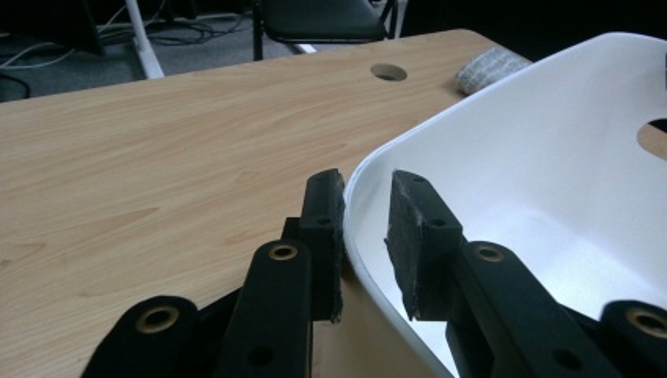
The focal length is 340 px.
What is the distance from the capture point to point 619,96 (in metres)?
0.224

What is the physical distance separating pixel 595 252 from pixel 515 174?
3.86 inches

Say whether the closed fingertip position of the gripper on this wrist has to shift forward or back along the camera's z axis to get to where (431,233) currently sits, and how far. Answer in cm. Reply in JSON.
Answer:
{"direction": "back", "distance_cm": 3.8}

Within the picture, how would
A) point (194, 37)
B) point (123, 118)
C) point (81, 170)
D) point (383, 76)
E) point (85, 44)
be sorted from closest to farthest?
point (81, 170) → point (123, 118) → point (383, 76) → point (85, 44) → point (194, 37)

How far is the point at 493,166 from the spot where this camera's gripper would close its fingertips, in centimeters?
13.7

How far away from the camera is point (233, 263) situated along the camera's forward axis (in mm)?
234

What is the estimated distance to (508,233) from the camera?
253mm

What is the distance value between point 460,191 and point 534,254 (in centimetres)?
9.7

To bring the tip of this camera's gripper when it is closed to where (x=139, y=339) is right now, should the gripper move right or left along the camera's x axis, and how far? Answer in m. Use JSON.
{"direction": "left", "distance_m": 0.040}

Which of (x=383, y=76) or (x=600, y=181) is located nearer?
(x=600, y=181)

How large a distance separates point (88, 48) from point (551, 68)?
5.349 ft

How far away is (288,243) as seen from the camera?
74 mm

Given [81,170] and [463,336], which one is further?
[81,170]

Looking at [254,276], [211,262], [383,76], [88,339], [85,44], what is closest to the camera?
[254,276]

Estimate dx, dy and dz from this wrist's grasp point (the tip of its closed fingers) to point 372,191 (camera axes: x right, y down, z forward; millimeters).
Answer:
(5, -7, 20)

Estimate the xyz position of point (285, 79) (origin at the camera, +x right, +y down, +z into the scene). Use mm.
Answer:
(-58, -134, 413)

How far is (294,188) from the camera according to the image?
0.949ft

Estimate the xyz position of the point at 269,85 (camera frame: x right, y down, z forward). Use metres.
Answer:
(-0.074, -0.121, 0.398)

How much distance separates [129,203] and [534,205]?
1.010 ft

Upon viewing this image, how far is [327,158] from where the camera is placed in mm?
321

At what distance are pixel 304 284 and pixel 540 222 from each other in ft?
0.847

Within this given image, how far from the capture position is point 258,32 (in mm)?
1021

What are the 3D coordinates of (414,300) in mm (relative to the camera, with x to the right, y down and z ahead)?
(20, 27, 82)

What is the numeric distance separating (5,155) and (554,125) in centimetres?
42.3

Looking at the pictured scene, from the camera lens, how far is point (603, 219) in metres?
0.254

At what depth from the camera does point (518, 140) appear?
21.5 cm

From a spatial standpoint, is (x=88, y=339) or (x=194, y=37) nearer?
(x=88, y=339)
